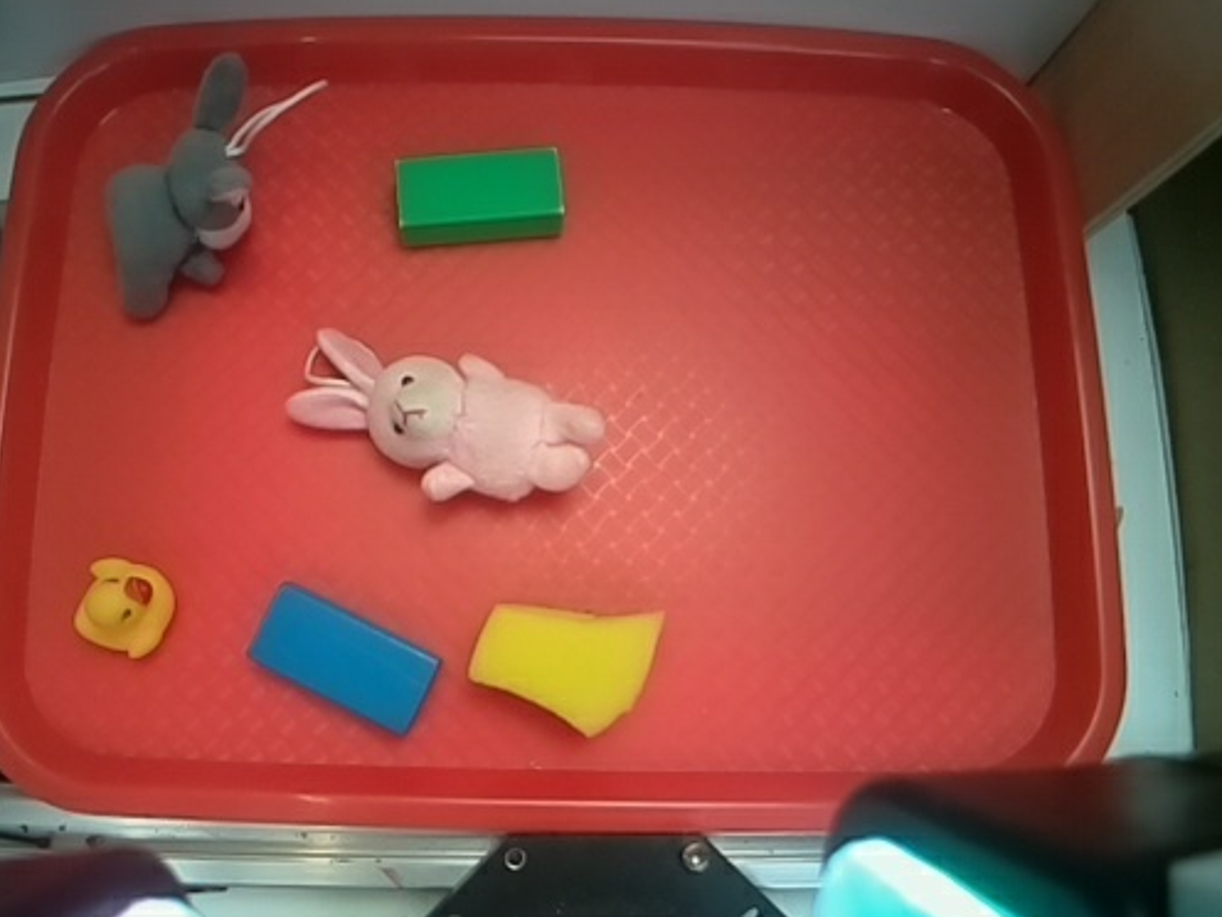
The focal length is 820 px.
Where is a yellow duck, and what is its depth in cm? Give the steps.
Position in the image: (126, 605)
Opposite edges: (83, 594), (170, 622)
Size in pixels = sqrt((170 - 83)^2 + (622 - 594)^2) = 91 px
Actual size: about 3.2 cm
Distance from the camera = focal length * actual size / size in pixels = 820 * 3.2 / 91 = 28.8 cm
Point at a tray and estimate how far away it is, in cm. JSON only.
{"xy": [1085, 462], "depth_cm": 28.5}
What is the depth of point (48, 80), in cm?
32.7
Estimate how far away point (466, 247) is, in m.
0.307
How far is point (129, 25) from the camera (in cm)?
31.1
